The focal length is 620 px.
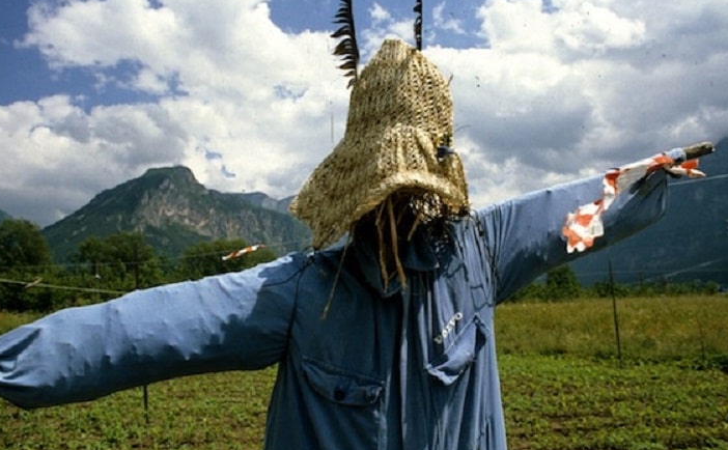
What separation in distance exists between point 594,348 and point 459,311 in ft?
38.9

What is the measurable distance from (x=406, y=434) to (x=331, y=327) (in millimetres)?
297

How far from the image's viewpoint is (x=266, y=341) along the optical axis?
56.7 inches

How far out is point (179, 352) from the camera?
1.35m

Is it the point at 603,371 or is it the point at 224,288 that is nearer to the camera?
the point at 224,288

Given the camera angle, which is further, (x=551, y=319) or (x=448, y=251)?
(x=551, y=319)

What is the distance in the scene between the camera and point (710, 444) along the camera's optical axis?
18.6 feet

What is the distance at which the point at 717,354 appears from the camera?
10738 millimetres

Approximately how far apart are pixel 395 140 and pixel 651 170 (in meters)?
1.00

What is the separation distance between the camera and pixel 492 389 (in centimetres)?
163

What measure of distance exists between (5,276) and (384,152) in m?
29.5

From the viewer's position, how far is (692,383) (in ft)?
28.7

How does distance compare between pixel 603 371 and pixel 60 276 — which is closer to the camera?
pixel 603 371

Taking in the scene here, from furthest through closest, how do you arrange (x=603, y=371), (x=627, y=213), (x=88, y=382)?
(x=603, y=371), (x=627, y=213), (x=88, y=382)

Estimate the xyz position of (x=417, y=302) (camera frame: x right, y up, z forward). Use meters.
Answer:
(0.13, -0.18, 1.49)

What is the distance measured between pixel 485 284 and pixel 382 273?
1.29 feet

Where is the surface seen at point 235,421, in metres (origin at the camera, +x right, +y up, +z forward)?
(-1.53, -2.35, 7.43)

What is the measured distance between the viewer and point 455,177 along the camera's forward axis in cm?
151

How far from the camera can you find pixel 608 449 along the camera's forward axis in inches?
224

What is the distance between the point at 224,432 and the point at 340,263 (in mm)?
5970

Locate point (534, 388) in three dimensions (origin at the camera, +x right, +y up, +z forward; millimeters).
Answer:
(2410, -2308, 8846)

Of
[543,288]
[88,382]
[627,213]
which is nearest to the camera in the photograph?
[88,382]

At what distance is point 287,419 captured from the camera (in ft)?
4.79
